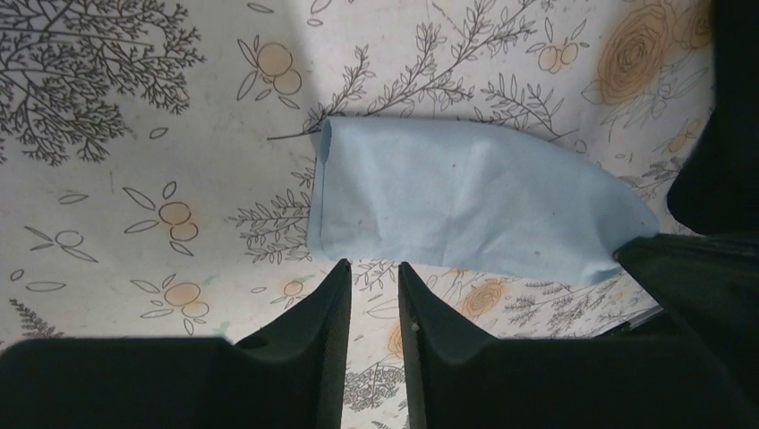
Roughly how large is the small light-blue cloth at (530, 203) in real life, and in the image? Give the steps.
Real size ≈ 13.7 cm
Opposite edges: (315, 181), (656, 217)
Size in the image = √((656 − 315)² + (217 − 181)²) = 343 px
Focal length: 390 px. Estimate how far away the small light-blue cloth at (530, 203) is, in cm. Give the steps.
Distance from the camera = focal length × real size / size in the image = 390 × 13.7 / 343 = 15.6 cm
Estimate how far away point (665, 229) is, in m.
0.261
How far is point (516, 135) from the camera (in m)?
0.155
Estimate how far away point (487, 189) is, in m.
0.155
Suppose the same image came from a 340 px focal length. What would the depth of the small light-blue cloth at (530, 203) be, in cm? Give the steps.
Distance from the camera = focal length × real size / size in the image = 340 × 13.7 / 343 = 13.6 cm
